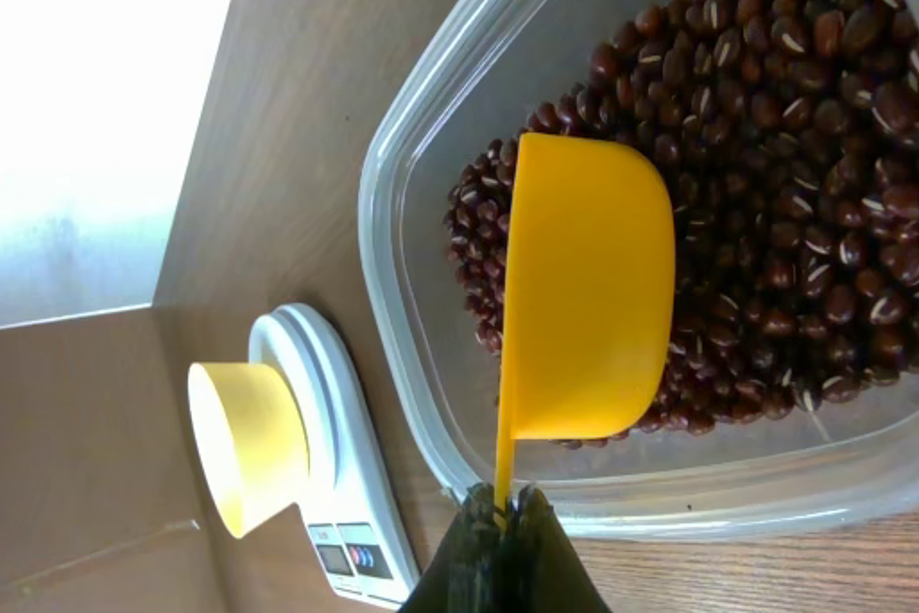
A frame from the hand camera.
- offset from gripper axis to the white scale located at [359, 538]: Left: 10.4 centimeters / down: 23.0 centimeters.
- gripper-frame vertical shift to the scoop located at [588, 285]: Up: 3.1 centimeters.
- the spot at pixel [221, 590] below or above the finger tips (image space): Below.
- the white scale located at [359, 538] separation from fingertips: 32.9 centimeters.
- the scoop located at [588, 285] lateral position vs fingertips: Right: 1.3 centimeters.
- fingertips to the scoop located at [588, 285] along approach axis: 2.2 centimeters.
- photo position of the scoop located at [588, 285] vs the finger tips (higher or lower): Higher.
